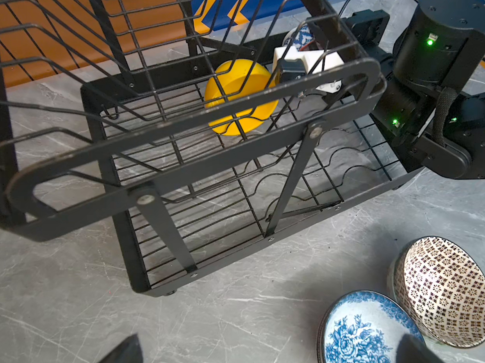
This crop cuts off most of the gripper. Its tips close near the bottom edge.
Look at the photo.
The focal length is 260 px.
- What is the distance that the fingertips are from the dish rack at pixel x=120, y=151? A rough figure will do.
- around 9 centimetres
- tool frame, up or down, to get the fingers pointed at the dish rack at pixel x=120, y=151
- up
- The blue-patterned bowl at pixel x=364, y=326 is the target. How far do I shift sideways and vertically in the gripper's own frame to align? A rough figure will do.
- right: 12 centimetres, down: 18 centimetres
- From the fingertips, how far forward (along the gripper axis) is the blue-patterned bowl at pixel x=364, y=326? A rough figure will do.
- around 16 centimetres
